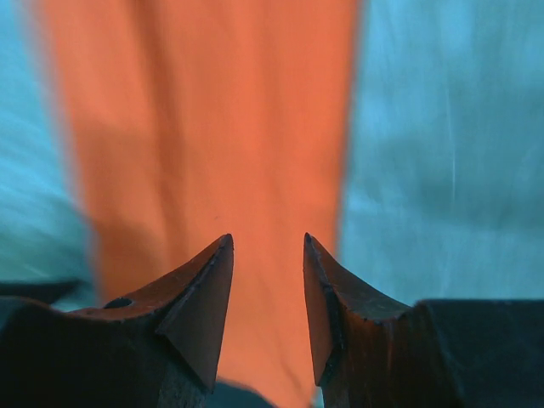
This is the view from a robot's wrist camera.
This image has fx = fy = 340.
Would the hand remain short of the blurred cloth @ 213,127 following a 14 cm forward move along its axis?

Nope

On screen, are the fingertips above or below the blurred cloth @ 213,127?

Below

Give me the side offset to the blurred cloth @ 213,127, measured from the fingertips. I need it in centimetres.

left: 3.8

